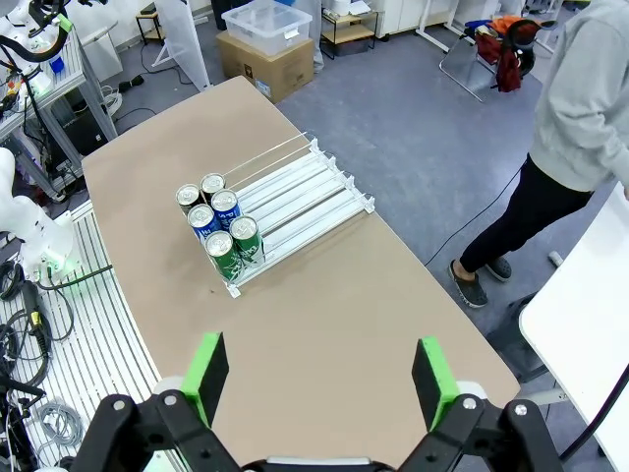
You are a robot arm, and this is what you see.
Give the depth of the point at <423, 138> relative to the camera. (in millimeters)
Roughly 2113 mm
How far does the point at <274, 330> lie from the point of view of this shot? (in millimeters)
Roughly 692 mm
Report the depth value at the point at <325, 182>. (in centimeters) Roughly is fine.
Roughly 85 cm
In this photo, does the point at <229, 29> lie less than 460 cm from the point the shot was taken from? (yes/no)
Yes
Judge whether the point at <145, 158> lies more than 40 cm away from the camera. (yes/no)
Yes
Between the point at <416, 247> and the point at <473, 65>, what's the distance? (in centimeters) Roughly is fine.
Roughly 190 cm
